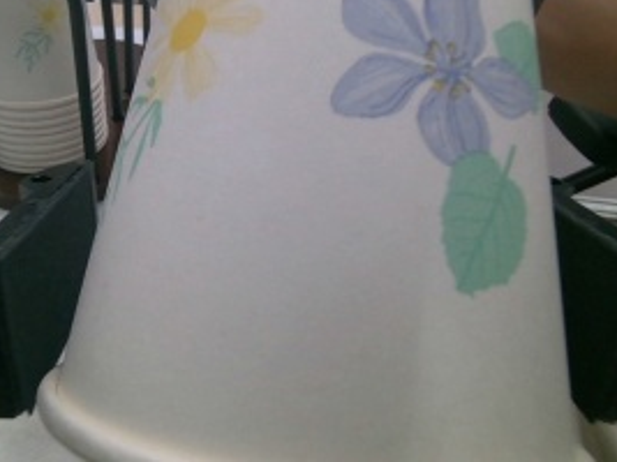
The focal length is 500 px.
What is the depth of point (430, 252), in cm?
4.8
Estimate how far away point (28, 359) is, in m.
0.074
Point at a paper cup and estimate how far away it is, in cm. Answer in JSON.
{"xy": [320, 313], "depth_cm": 4.6}
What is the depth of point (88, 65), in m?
0.246
